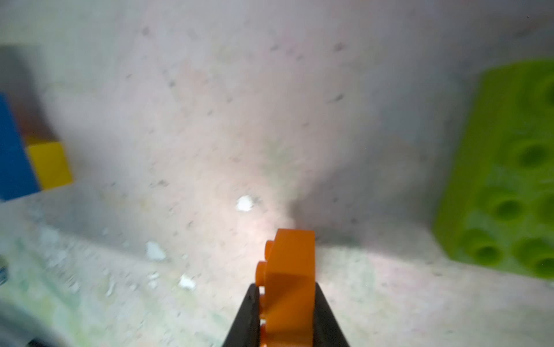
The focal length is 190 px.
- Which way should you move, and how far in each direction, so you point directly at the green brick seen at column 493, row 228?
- 71 mm to the right, 45 mm up
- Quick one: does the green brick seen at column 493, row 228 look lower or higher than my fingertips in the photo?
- higher
